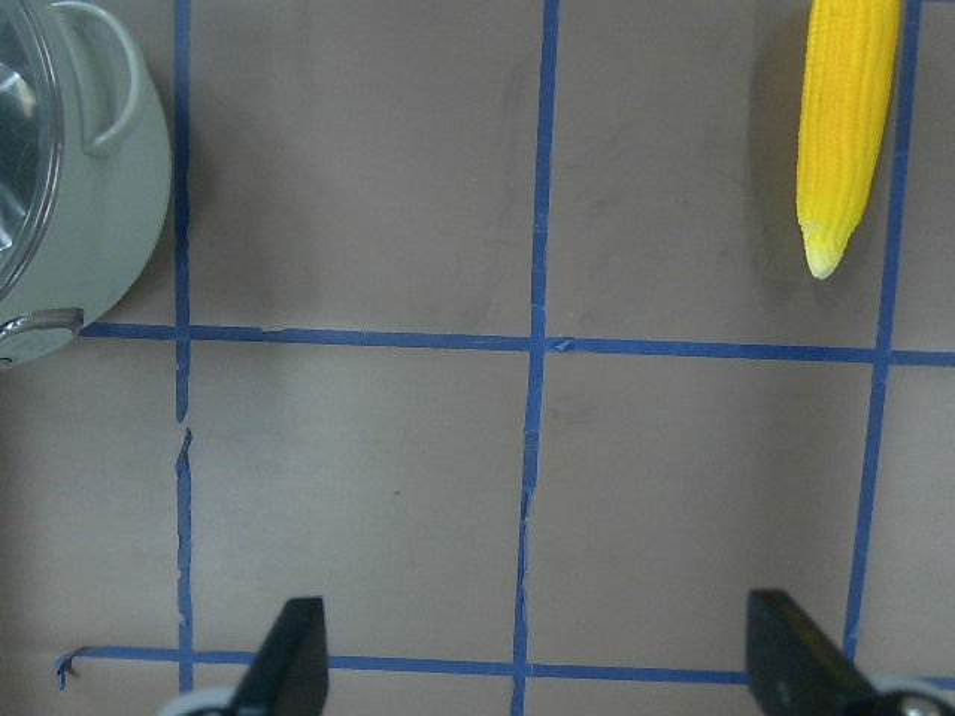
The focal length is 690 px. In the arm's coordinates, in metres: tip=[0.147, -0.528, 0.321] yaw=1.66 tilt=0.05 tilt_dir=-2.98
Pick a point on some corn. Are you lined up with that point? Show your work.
Corn: at (854, 33)
Going straight down, the gripper lands at: (504, 419)
Gap right in the image ≈ 0.214 m
Gap up in the image ≈ 0.234 m
Image right, in the arm's axes = (cos(yaw), sin(yaw)) = (cos(1.66), sin(1.66)) = (-0.089, 0.996)
Image up, in the arm's axes = (-sin(yaw), cos(yaw)) = (-0.996, -0.089)
Move = gap right * image right + gap up * image up = 0.214 * (-0.089, 0.996) + 0.234 * (-0.996, -0.089) = (-0.252, 0.192) m
Target = tip + move = (0.147, -0.528) + (-0.252, 0.192) = (-0.105, -0.336) m
Length of the move = sqrt((-0.252)^2 + 0.192^2) = 0.317 m
Lined up (within 0.02 m)? 0.317 >= 0.02, so no
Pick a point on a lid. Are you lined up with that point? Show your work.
Lid: at (24, 223)
Going straight down, the gripper lands at: (504, 419)
Gap right in the image ≈ -0.234 m
Gap up in the image ≈ 0.122 m
Image right, in the arm's axes = (cos(yaw), sin(yaw)) = (cos(1.66), sin(1.66)) = (-0.089, 0.996)
Image up, in the arm's axes = (-sin(yaw), cos(yaw)) = (-0.996, -0.089)
Move = gap right * image right + gap up * image up = -0.234 * (-0.089, 0.996) + 0.122 * (-0.996, -0.089) = (-0.101, -0.244) m
Target = tip + move = (0.147, -0.528) + (-0.101, -0.244) = (0.046, -0.772) m
Length of the move = sqrt((-0.101)^2 + (-0.244)^2) = 0.264 m
Lined up (within 0.02 m)? 0.264 >= 0.02, so no
